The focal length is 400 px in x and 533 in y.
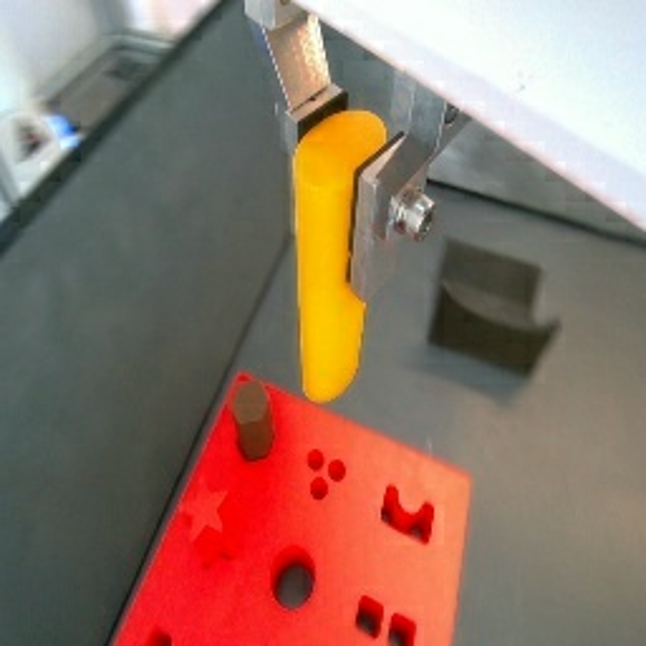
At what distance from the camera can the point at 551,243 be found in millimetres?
551

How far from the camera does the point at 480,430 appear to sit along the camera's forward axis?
419 mm

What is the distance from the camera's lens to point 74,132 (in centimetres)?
57.2

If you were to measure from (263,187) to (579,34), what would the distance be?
0.493 m

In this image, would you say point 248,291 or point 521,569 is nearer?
point 521,569

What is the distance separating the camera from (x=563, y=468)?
0.399 metres

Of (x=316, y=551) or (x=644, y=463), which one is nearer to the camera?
(x=316, y=551)

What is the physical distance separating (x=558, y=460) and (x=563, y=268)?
0.222m

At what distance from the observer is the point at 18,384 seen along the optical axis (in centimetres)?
31.0

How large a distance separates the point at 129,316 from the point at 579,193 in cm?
59.2

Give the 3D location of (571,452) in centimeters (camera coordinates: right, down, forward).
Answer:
(26.6, 9.9, 40.6)

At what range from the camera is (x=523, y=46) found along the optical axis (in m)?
0.064

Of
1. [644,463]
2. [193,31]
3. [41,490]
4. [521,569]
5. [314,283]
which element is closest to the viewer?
[314,283]

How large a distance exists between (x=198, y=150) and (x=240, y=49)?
0.146m

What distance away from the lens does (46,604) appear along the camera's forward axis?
11.93 inches

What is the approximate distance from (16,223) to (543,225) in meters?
0.631

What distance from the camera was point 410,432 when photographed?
0.419 meters

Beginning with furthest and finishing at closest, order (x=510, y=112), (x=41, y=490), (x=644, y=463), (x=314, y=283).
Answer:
(x=644, y=463), (x=41, y=490), (x=314, y=283), (x=510, y=112)

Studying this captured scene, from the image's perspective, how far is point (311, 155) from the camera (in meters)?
0.121

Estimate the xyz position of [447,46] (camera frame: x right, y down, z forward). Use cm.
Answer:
(2.4, -3.8, 7.0)

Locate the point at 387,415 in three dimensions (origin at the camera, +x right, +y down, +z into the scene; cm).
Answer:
(7.8, 7.3, 42.9)

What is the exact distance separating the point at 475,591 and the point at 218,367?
0.999 feet

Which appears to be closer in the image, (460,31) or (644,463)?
(460,31)
